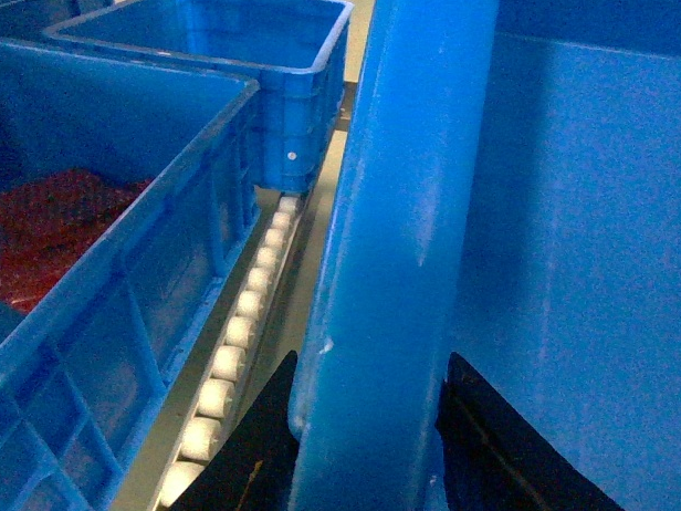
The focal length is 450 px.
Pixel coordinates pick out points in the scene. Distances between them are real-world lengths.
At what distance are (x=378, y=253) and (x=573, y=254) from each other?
18.8cm

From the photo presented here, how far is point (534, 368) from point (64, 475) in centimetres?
25.6

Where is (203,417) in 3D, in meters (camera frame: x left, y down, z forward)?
(0.112, 0.133, 0.365)

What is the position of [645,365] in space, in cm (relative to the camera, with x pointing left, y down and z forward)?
(-14.2, 5.1, 20.1)

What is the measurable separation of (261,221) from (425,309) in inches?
21.10

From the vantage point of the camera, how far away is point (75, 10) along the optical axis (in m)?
0.76

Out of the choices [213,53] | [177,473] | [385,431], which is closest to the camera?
[385,431]

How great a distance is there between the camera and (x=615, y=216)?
0.734 ft

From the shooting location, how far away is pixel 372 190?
68mm

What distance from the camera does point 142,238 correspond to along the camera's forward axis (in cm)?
28.9

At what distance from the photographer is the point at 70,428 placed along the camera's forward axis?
0.25m

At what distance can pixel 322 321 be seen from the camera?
0.07 m

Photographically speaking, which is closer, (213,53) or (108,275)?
(108,275)

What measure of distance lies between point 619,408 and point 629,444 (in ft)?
0.05

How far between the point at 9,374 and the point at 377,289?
197 mm

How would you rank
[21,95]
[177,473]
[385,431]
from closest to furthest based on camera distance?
1. [385,431]
2. [177,473]
3. [21,95]

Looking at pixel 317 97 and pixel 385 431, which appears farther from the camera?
pixel 317 97

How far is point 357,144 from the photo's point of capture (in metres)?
0.07

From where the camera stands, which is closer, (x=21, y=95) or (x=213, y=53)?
(x=21, y=95)

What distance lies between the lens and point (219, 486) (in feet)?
0.20

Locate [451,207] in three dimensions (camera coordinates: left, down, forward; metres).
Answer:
(-0.017, -0.007, 0.068)

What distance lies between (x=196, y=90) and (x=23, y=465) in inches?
15.25

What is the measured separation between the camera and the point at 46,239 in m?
0.44
